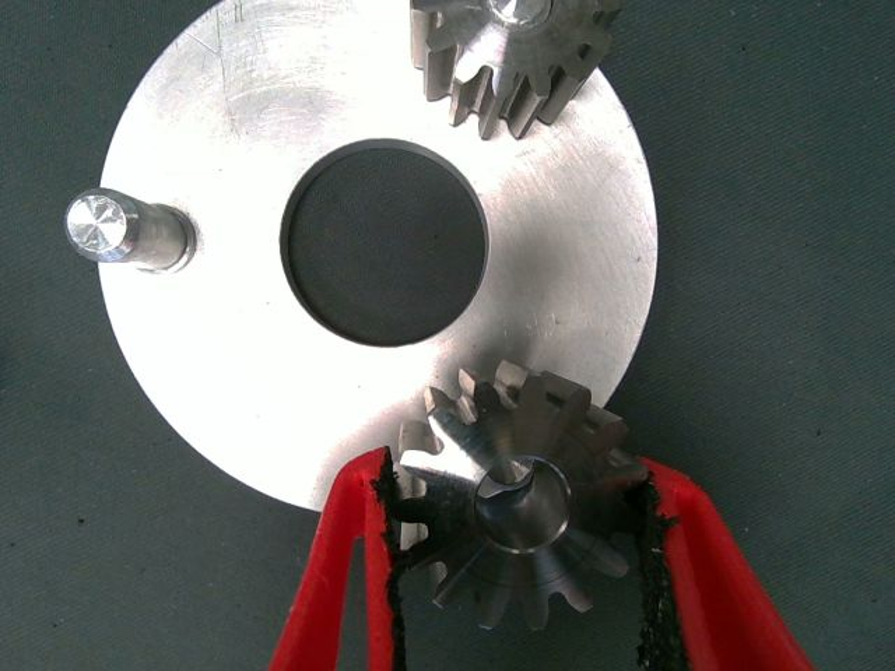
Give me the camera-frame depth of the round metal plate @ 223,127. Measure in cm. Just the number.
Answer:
12.7
